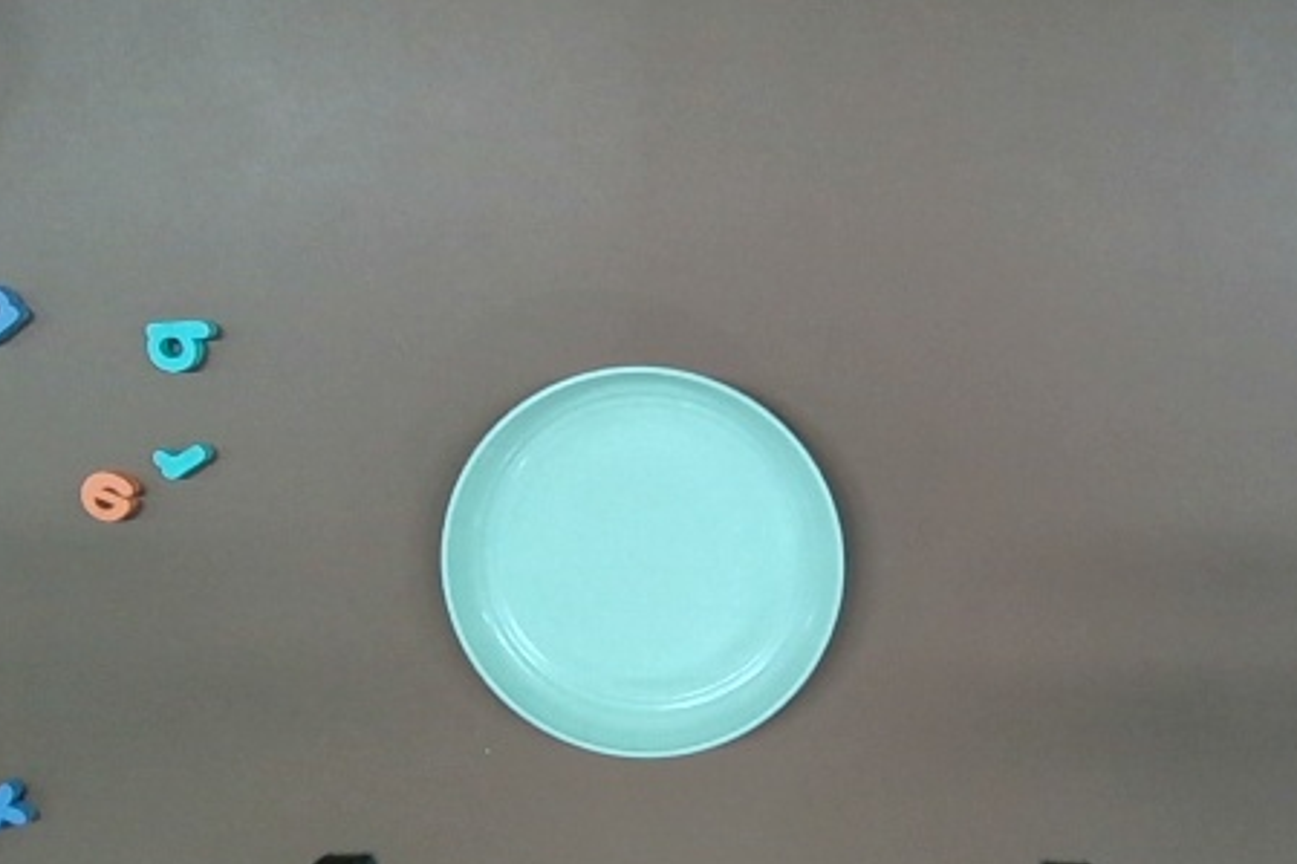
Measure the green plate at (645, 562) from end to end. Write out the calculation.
Real span ≈ 20.0 cm
Edge pixels: (440, 563), (844, 563)
Span in the image = 844 − 440 = 404 px
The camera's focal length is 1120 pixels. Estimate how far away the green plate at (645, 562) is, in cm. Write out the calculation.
Depth = focal length × real span / span in the image = 1120 × 20.0 / 404 = 55.4 cm
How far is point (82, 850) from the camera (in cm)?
60.9
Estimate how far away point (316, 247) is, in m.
0.550
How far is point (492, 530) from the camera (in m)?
0.563
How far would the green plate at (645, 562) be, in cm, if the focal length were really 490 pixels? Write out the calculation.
Depth = focal length × real span / span in the image = 490 × 20.0 / 404 = 24.3 cm
